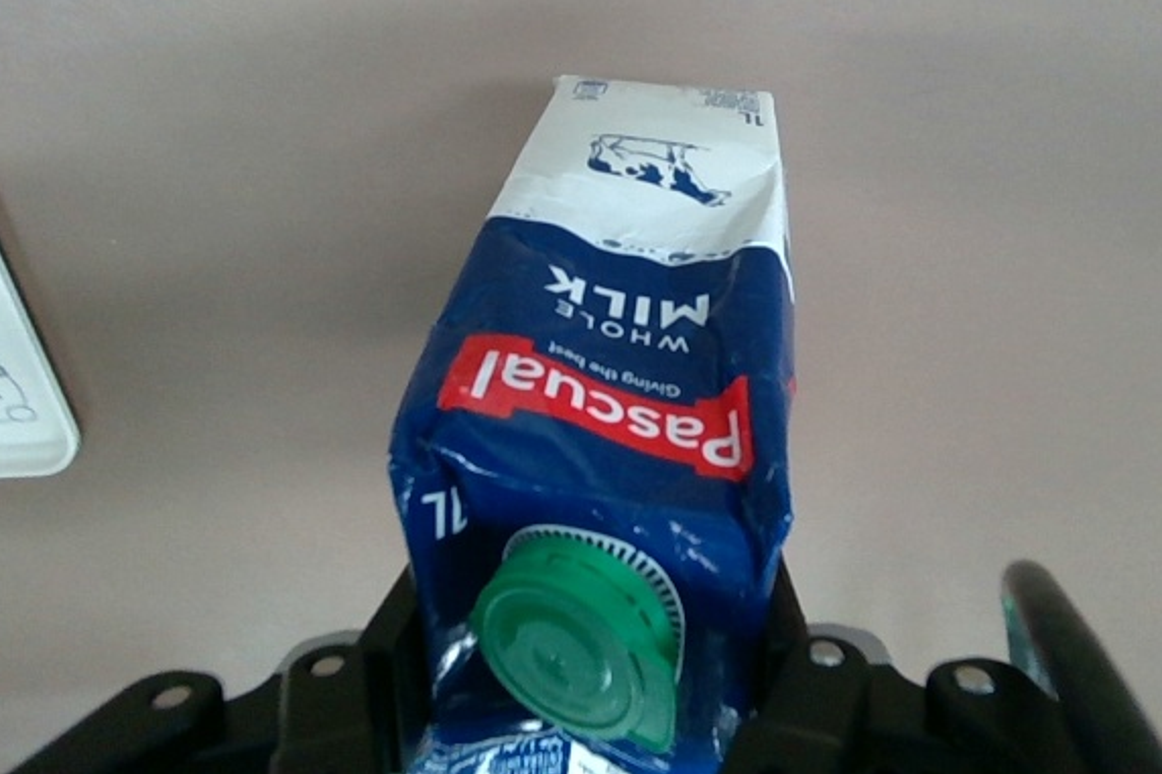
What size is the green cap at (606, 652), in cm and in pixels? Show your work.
Actual size ≈ 3.1 cm
Edges: (490, 582), (676, 695)
Size in pixels = √((676 - 490)² + (695 - 582)²) = 218 px
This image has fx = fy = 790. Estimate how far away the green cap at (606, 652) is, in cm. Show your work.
Depth = focal length × actual size / size in pixels = 790 × 3.1 / 218 = 11.2 cm
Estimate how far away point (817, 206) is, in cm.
43.9
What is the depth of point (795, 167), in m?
0.430
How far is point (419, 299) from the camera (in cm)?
47.1
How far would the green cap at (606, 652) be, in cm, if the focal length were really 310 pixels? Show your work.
Depth = focal length × actual size / size in pixels = 310 × 3.1 / 218 = 4.4 cm
